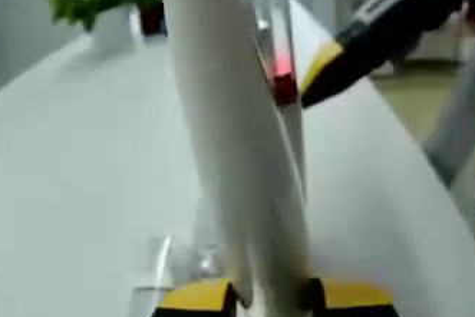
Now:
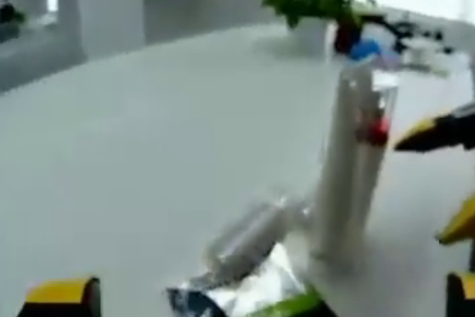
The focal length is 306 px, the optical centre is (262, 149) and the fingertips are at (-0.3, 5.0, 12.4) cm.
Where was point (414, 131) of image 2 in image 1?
[319, 67]
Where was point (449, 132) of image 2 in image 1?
[365, 50]
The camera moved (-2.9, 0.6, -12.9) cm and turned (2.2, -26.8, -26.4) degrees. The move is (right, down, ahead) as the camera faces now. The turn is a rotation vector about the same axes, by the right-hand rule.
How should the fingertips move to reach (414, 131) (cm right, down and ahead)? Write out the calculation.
In image 1: (319, 67)
Lens distortion: too large to triangulate
Depth: about 26.6 cm
Right of the camera: about 14.5 cm
Down from the camera: about -1.7 cm
Offset = (right, down, depth) - fingertips = (14.5, -1.7, 26.6) - (-0.3, 5.0, 12.4) = (14.8, -6.7, 14.2) cm
If I closed now, would that point be between the fingertips? no
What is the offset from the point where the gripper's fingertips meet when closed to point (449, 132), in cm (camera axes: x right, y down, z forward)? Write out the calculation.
In image 1: (365, 50)
Lens distortion: too large to triangulate
Depth: about 24.3 cm
Right of the camera: about 17.2 cm
Down from the camera: about -1.6 cm
Offset = (right, down, depth) - fingertips = (17.2, -1.6, 24.3) - (-0.3, 5.0, 12.4) = (17.5, -6.6, 11.9) cm
If I closed now, would that point be between the fingertips? no
